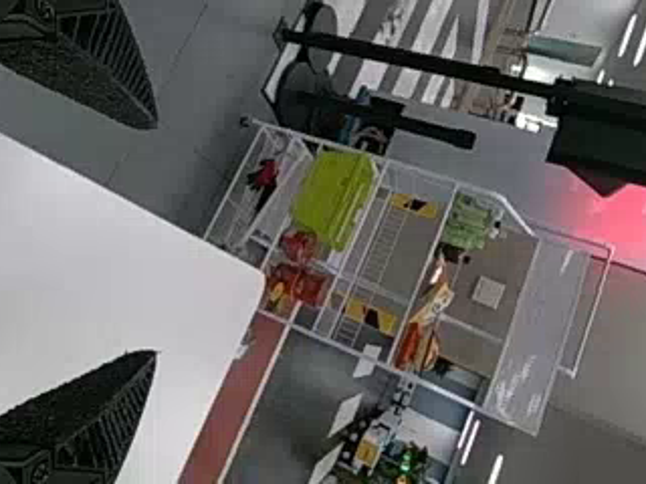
Pixel 116,160 lies at roughly 1.32 m from the camera.
The distance of pixel 31,154 from pixel 590,35 is about 10.88 m.
Checking pixel 590,35 against pixel 283,277, the farther from the camera turns out to be pixel 590,35.
Weighing pixel 326,458 against pixel 178,436 for camera distance, the nearer is pixel 178,436.
Pixel 612,186 has a depth from the camera of 1.68 m.
The depth of pixel 31,154 is 0.26 m.
